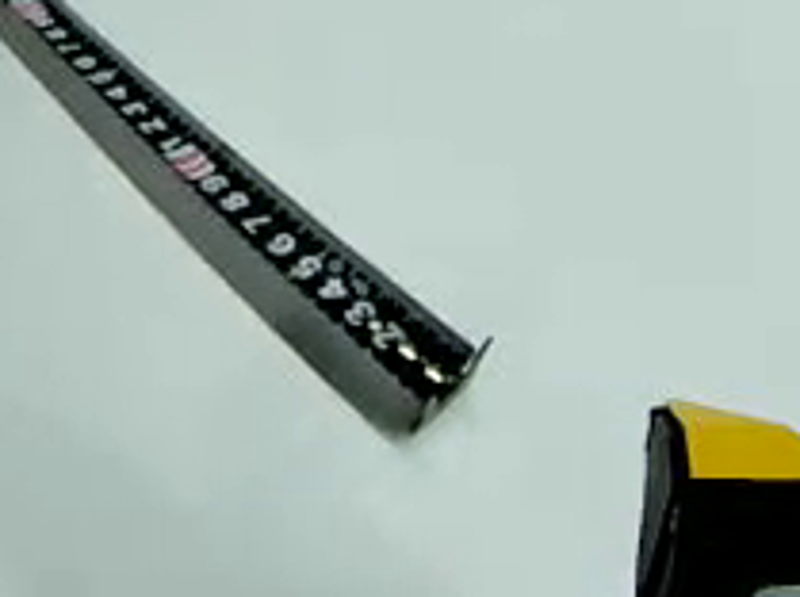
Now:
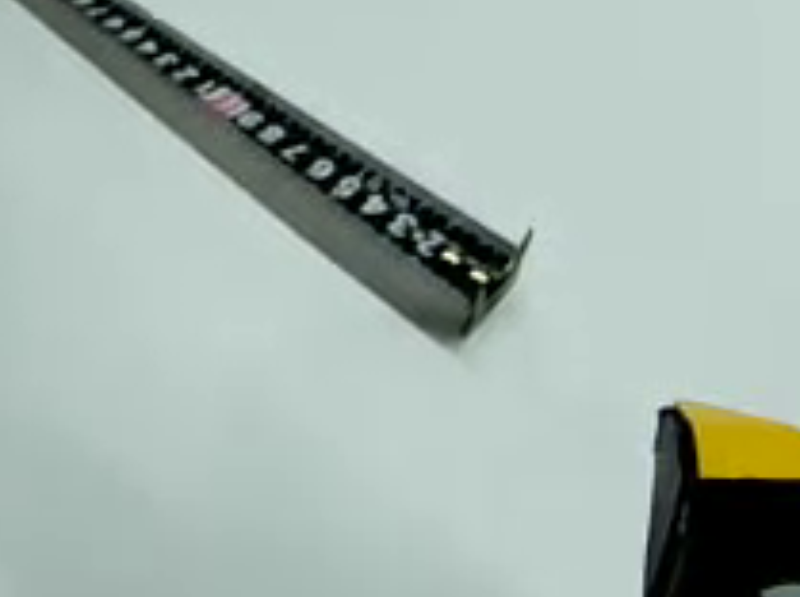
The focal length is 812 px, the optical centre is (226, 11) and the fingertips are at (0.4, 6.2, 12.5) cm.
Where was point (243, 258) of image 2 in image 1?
[196, 330]
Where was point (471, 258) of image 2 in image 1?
[425, 357]
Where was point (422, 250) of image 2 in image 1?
[378, 343]
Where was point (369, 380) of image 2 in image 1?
[313, 468]
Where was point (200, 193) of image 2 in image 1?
[161, 254]
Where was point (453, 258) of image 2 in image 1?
[408, 354]
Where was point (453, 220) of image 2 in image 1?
[413, 313]
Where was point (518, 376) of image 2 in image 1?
[463, 475]
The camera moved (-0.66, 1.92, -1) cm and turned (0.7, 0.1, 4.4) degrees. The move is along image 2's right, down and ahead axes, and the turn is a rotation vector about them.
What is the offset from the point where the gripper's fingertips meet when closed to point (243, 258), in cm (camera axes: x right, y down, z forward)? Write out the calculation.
Same point in image 1: (196, 330)
Lens distortion: too large to triangulate
Depth ≈ 20.6 cm
Right of the camera ≈ 0.4 cm
Down from the camera ≈ 6.5 cm
Offset = (right, down, depth) - fingertips = (0.4, 6.5, 20.6) - (0.4, 6.2, 12.5) = (0.0, 0.3, 8.1) cm
Would closing now pinch that exact spot? no
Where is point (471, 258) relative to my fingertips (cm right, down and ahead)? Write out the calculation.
Same point in image 1: (425, 357)
Lens distortion: too large to triangulate
Depth ≈ 19.0 cm
Right of the camera ≈ 6.1 cm
Down from the camera ≈ 6.2 cm
Offset = (right, down, depth) - fingertips = (6.1, 6.2, 19.0) - (0.4, 6.2, 12.5) = (5.7, 0.0, 6.5) cm
Would closing now pinch that exact spot? no
